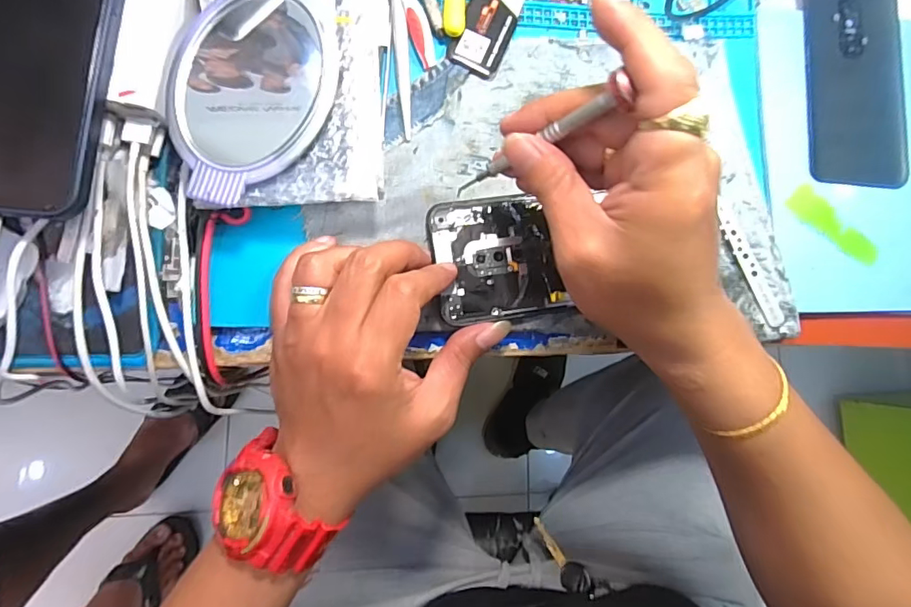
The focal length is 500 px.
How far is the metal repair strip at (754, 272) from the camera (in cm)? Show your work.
Opposite edges: (718, 202), (778, 328)
Real size ≈ 8.7 cm
Apparent size = √((778 - 718)² + (328 - 202)²) = 140 px
Distance from the camera = focal length · real size / apparent size = 500 · 8.7 / 140 = 31.1 cm
